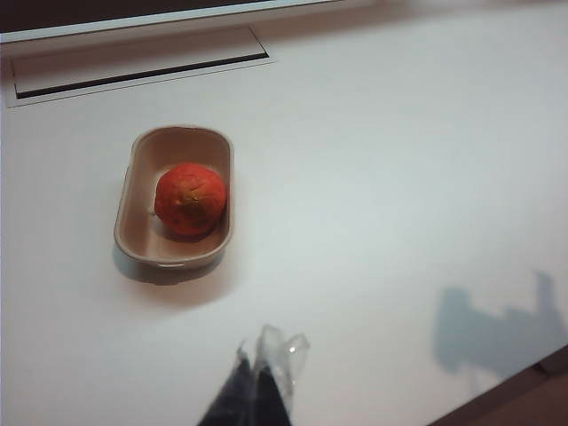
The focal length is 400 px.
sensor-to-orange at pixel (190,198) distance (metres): 0.40
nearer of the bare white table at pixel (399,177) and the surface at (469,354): surface at (469,354)
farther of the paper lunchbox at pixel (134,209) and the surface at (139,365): paper lunchbox at pixel (134,209)
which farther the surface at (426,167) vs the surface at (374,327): surface at (426,167)
